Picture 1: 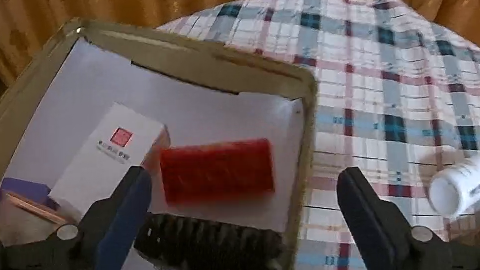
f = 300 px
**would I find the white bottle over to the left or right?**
Right

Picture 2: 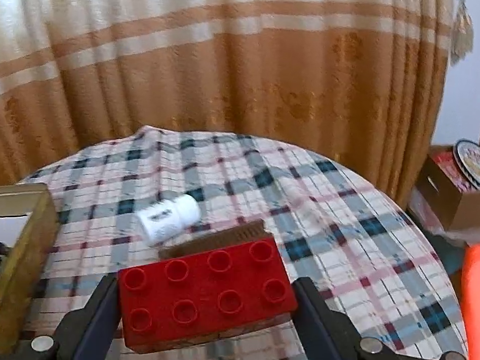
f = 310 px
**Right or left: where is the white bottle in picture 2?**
Left

